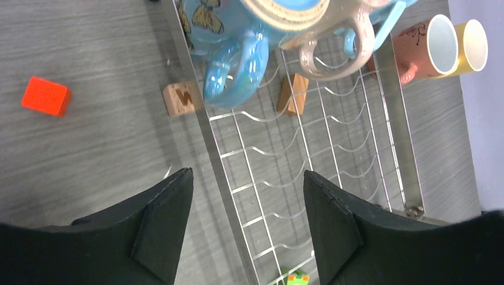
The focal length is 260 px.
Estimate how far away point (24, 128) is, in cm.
22.1
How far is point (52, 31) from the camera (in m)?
0.230
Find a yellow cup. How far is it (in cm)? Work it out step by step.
Pixel: (471, 35)
Opposite edges: (456, 75), (480, 23)
Size in pixels = sqrt((480 - 456)^2 + (75 - 23)^2) = 57 px
True size ≈ 9.0 cm
Depth = focal length * true size / size in pixels = 260 * 9.0 / 57 = 41.1 cm
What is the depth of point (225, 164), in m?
0.310
